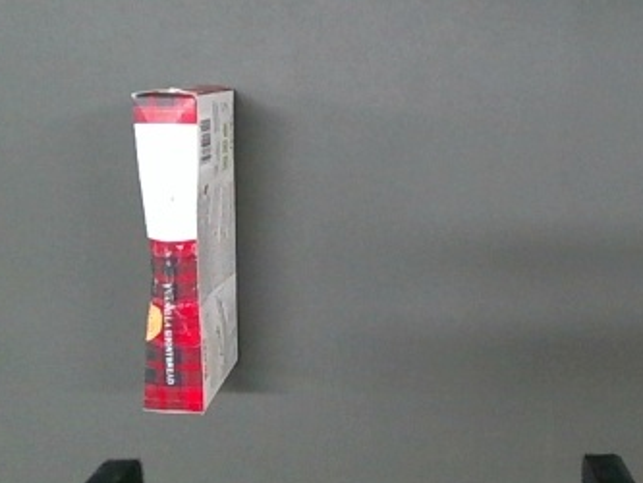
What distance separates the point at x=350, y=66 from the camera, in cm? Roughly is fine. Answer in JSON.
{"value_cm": 53}
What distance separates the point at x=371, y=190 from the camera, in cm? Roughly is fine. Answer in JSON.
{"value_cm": 55}
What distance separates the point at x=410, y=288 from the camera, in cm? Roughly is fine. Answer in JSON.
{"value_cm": 56}
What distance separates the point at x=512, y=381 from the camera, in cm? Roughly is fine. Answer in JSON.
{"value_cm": 56}
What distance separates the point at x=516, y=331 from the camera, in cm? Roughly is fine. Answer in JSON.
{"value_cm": 55}
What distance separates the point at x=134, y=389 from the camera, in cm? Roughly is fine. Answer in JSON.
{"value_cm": 60}
